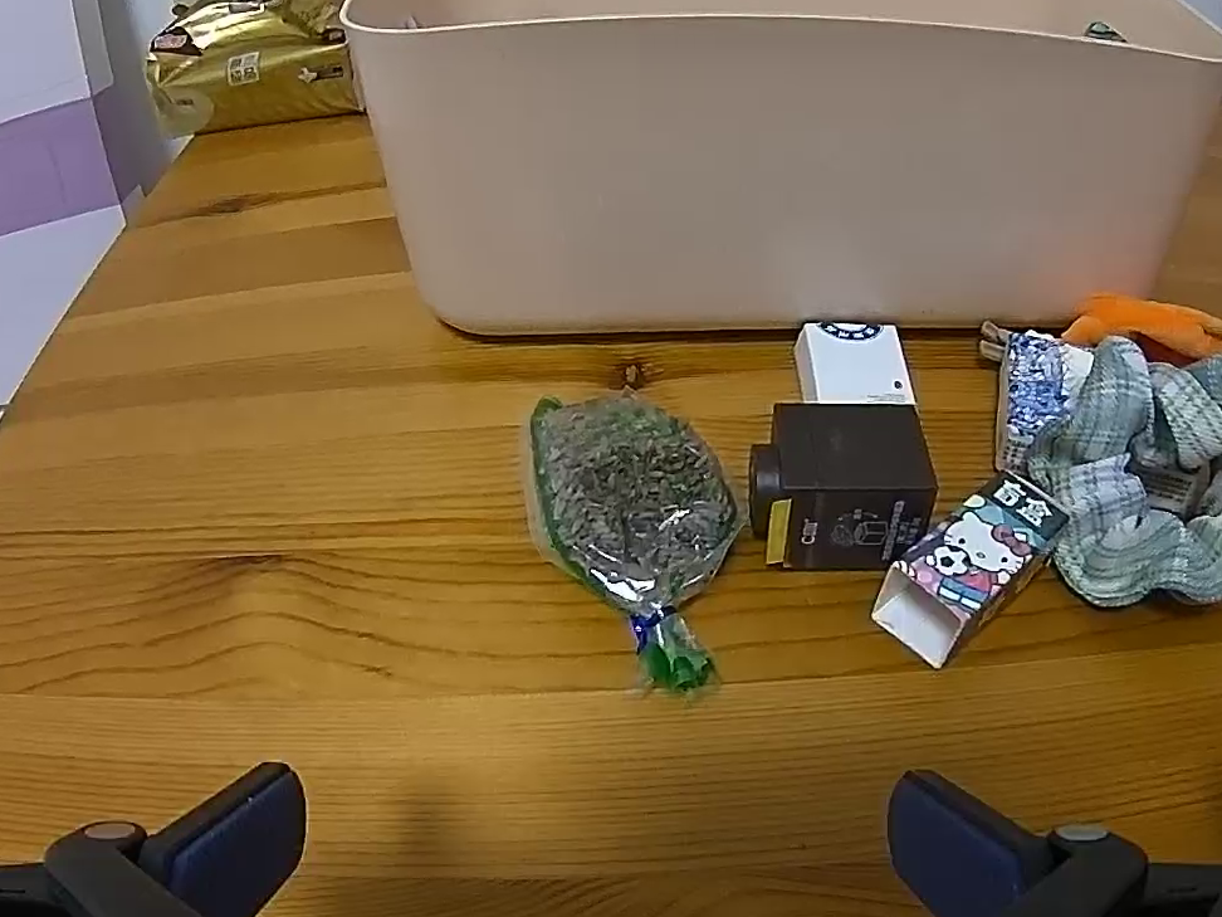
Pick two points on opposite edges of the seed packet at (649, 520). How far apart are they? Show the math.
Actual size ≈ 4.8 cm
Opposite edges: (576, 582), (719, 463)
Size in the image = √((719 − 576)² + (582 − 463)²) = 186 px
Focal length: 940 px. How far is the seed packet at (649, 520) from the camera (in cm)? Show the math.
Depth = focal length × actual size ÷ size in the image = 940 × 4.8 ÷ 186 = 24.3 cm
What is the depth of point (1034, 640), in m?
0.23
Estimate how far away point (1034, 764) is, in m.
0.20
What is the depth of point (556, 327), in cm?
31.1
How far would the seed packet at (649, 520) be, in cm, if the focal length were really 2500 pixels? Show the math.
Depth = focal length × actual size ÷ size in the image = 2500 × 4.8 ÷ 186 = 64.5 cm
